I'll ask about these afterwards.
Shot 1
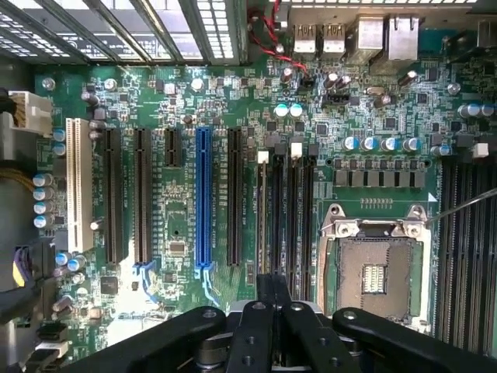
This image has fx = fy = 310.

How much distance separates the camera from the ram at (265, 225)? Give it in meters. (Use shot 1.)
Approx. 0.207 m
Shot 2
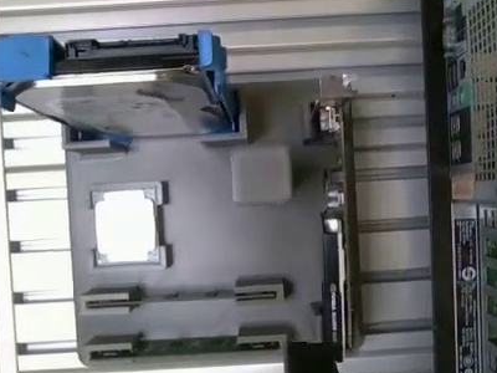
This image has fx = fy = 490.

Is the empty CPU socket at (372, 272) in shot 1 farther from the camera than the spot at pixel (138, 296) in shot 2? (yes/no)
No
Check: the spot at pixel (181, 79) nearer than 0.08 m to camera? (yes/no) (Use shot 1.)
No
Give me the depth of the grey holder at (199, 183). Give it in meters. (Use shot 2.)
Approx. 0.369 m
